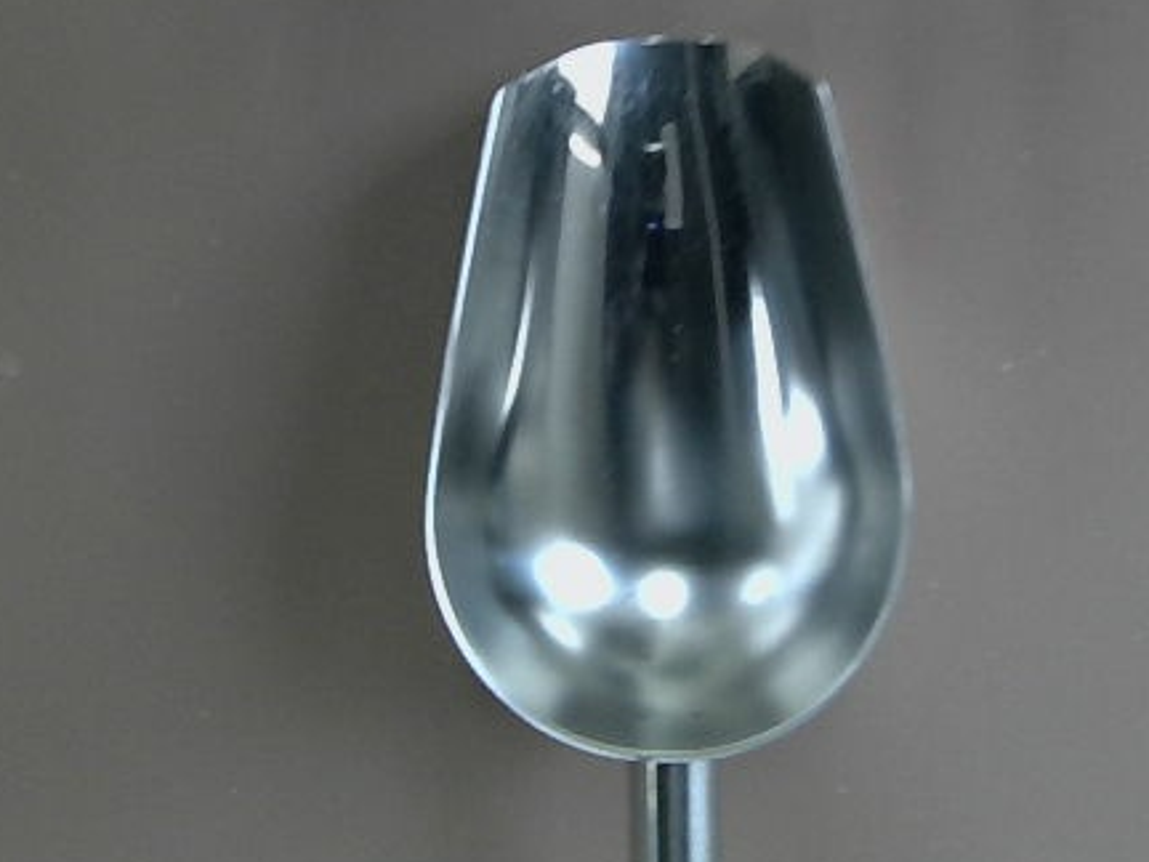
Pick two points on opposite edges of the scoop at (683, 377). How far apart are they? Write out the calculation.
Physical size ≈ 16.6 cm
Edge pixels: (635, 762), (725, 44)
Size in the image = √((725 - 635)² + (762 - 44)²) = 724 px
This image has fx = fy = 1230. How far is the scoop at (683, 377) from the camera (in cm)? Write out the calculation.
Distance = focal length × physical size / size in the image = 1230 × 16.6 / 724 = 28.2 cm
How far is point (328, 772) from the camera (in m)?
0.327
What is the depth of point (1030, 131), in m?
0.307
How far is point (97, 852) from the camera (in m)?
0.332
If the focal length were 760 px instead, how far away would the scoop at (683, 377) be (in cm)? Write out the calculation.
Distance = focal length × physical size / size in the image = 760 × 16.6 / 724 = 17.4 cm
